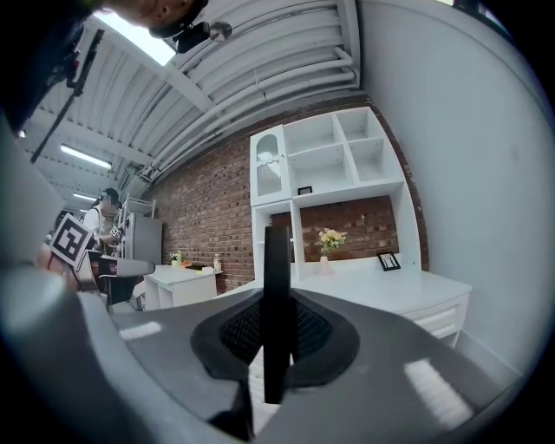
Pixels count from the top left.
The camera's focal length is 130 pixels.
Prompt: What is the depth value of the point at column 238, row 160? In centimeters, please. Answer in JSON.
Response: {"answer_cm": 144.5}

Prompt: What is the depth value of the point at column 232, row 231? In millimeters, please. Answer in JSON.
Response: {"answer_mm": 1314}

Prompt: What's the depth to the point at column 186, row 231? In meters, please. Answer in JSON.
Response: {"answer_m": 1.616}

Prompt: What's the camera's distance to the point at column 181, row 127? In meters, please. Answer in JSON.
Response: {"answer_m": 1.582}

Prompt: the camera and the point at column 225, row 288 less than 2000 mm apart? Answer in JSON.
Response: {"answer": true}

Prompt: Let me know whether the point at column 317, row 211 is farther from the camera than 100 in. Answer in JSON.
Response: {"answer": false}

